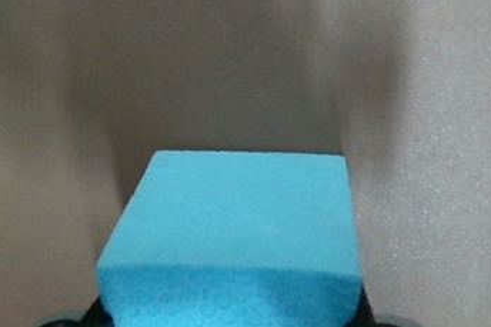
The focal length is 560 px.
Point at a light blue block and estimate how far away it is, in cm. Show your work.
Position in the image: (229, 267)
Edge pixels: (102, 291), (358, 291)
Apparent size = 358 - 102 = 256 px
Actual size ~ 5.5 cm
Distance = focal length * actual size / apparent size = 560 * 5.5 / 256 = 12.0 cm
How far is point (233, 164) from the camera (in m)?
0.164
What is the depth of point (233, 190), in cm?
14.8
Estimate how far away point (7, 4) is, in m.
0.168
